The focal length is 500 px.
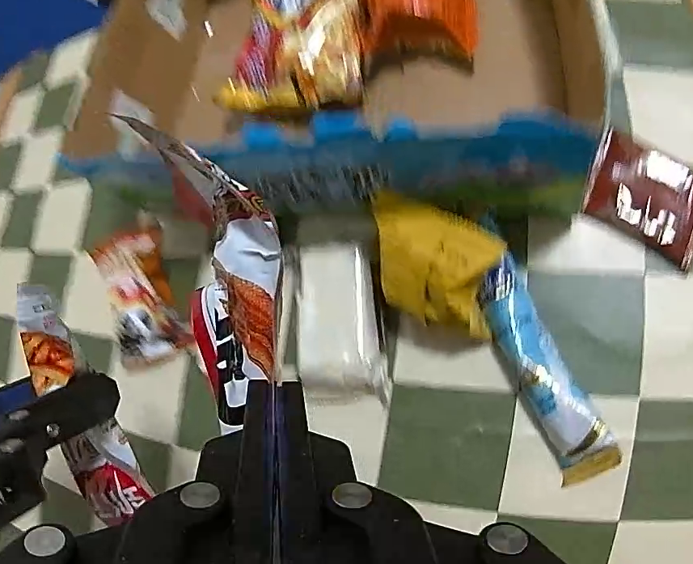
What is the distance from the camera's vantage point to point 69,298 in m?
0.422

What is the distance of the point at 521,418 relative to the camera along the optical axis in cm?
28.2

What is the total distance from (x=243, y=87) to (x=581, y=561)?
1.327 ft

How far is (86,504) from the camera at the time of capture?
1.202 feet

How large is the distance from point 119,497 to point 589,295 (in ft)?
0.917

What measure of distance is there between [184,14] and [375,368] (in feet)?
1.178

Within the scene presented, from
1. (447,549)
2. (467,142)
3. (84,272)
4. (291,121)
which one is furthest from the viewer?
(84,272)

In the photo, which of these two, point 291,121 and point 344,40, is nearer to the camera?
point 344,40

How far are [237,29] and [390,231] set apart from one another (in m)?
0.283

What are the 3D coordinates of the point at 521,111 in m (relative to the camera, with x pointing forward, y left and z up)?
(0.310, -0.122, 0.113)

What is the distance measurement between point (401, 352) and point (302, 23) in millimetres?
247

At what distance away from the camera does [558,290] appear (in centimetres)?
29.1

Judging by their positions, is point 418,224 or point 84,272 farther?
point 84,272

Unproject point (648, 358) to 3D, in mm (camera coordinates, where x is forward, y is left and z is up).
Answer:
(263, -188, -47)

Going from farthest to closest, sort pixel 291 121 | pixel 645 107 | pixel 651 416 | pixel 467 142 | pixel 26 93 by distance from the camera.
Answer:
pixel 26 93
pixel 291 121
pixel 645 107
pixel 651 416
pixel 467 142

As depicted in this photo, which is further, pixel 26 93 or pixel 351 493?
pixel 26 93

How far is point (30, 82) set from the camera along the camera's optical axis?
544mm

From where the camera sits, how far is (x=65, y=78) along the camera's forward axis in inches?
20.07

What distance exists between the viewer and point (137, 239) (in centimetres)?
35.6

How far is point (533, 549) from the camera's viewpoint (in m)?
0.067

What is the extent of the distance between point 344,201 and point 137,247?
0.163 metres

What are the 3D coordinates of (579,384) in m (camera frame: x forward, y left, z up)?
(0.275, -0.143, -0.062)

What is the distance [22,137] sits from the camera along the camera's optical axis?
51.8 cm
